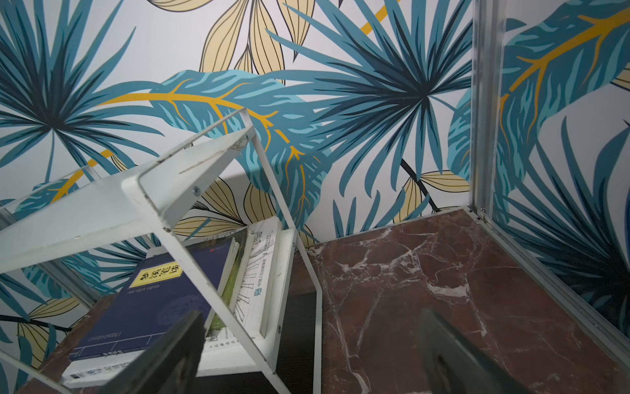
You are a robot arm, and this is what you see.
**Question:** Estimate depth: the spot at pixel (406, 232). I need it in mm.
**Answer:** 539 mm.

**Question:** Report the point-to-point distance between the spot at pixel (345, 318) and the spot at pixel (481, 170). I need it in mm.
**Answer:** 431 mm.

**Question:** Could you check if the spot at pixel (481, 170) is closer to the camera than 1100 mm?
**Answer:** Yes.

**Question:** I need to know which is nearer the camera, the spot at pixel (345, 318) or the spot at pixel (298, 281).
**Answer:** The spot at pixel (345, 318).

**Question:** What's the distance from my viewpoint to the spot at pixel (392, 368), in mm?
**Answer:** 331 mm.

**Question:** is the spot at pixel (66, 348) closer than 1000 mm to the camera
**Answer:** Yes.

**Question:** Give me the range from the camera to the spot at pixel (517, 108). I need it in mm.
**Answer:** 397 mm.

